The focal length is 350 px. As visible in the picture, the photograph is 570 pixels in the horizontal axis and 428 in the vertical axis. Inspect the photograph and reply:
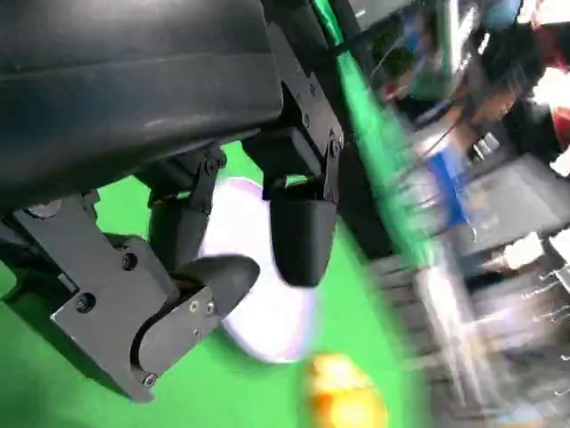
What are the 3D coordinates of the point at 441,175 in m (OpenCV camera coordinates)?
(0.470, -0.125, 1.086)

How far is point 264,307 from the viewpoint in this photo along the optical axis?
36.9 cm

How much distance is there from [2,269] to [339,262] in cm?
52.9

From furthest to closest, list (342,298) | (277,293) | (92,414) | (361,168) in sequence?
1. (361,168)
2. (342,298)
3. (277,293)
4. (92,414)

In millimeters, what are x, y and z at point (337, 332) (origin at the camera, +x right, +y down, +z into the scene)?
(73, 178, 532)

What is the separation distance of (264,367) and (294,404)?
59 mm

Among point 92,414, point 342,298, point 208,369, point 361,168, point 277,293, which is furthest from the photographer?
point 361,168

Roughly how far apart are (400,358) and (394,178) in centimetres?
51.1

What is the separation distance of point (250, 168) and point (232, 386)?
10.85 inches

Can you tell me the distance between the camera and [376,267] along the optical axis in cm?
113.8

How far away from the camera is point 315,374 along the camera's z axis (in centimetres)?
40.8

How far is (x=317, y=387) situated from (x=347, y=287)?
0.268 metres

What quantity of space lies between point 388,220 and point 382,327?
38.7 centimetres

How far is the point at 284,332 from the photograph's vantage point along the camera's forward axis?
380 millimetres

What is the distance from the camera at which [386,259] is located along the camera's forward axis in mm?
1111

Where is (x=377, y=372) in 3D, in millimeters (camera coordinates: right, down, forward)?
(152, 274, 608)

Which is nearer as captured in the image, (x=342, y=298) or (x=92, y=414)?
(x=92, y=414)

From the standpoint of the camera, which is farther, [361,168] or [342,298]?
[361,168]

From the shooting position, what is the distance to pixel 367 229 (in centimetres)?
107.1

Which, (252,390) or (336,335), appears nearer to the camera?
(252,390)

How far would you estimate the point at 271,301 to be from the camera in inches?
15.16

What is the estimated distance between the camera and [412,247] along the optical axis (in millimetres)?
1053

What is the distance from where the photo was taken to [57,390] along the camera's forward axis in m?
0.187
